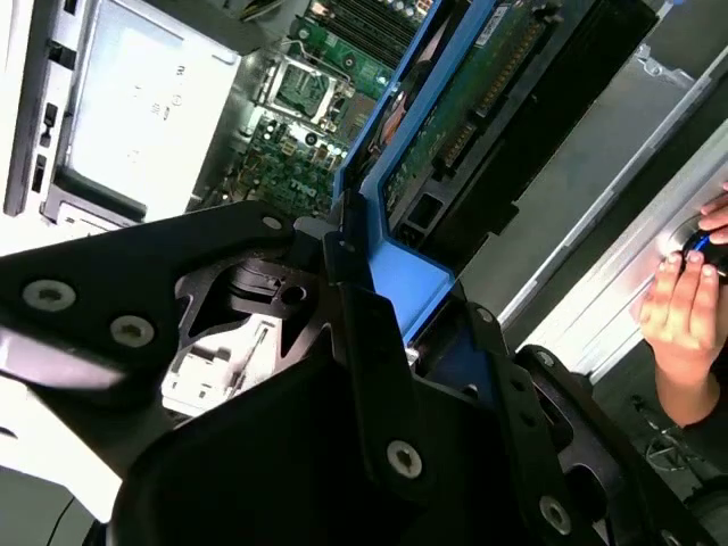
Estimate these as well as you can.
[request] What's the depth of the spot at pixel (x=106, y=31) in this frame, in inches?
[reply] Depth: 9.6 in.
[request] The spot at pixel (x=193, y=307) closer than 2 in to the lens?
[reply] No
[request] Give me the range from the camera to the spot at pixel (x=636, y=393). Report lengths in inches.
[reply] It's about 64.0 in away.
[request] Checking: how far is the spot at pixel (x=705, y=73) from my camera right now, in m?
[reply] Its depth is about 0.250 m.
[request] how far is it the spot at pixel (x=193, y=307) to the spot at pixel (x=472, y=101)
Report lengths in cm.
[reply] The distance is about 8.7 cm.
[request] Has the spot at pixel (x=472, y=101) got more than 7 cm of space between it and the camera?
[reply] Yes
